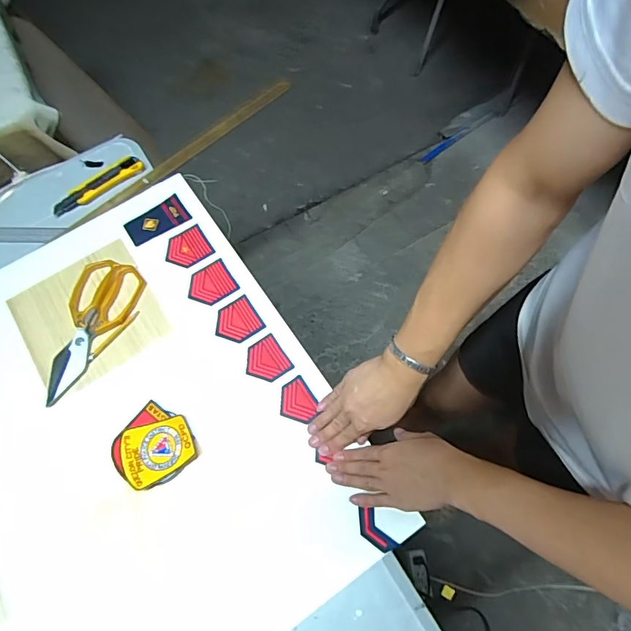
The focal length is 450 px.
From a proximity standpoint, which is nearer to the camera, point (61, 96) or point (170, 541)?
point (170, 541)

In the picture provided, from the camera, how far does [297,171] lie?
5.639 feet

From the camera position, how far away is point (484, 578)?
112.8cm

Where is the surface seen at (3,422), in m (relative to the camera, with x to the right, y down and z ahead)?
(-0.427, 0.146, 0.612)

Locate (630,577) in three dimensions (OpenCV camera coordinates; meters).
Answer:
(0.217, 0.180, 0.308)

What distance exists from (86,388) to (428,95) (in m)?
1.623

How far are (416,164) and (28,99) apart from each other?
1.210 metres

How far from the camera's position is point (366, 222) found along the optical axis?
156.5 centimetres

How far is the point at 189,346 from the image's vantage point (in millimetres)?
653

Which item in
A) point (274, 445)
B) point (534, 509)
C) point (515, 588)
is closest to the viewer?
point (534, 509)

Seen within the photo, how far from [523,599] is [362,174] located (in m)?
1.447

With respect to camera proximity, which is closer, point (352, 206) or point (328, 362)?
point (328, 362)

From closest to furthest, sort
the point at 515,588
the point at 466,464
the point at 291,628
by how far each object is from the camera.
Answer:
the point at 466,464, the point at 291,628, the point at 515,588

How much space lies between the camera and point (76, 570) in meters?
0.546

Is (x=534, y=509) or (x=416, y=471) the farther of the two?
(x=416, y=471)

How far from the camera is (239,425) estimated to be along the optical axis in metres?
0.613

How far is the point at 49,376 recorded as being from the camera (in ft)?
2.096

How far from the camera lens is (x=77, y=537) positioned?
0.560m

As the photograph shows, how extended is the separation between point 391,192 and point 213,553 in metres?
1.319

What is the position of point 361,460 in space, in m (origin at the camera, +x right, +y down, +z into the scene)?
(0.059, 0.185, 0.574)

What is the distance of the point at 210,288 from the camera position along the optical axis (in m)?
0.685

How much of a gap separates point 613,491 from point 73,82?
1554 millimetres

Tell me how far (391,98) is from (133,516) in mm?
1700
